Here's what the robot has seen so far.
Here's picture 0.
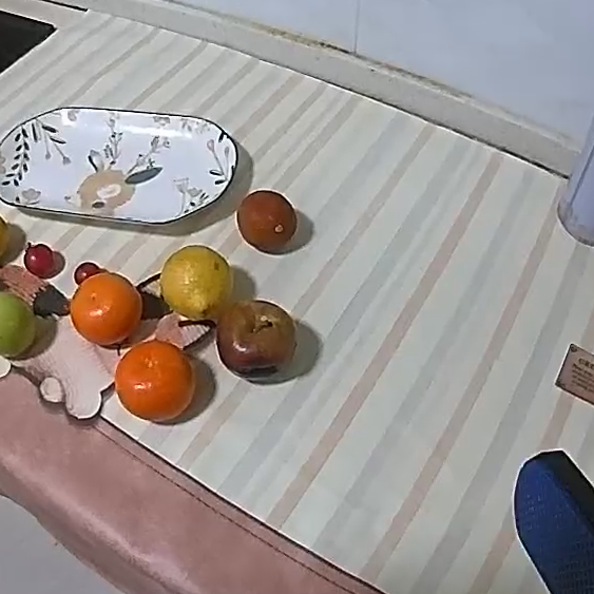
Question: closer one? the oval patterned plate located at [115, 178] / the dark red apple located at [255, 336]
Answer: The dark red apple

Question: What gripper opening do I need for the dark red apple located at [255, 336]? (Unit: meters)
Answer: 0.063 metres

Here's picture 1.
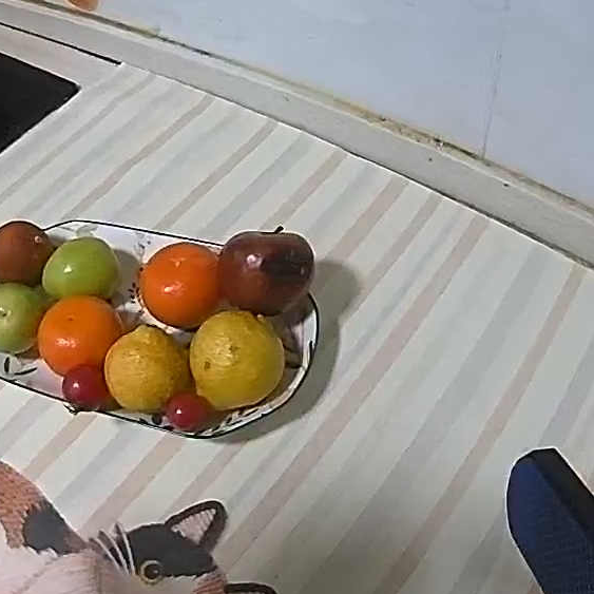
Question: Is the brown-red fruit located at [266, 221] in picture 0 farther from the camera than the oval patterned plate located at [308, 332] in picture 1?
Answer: Yes

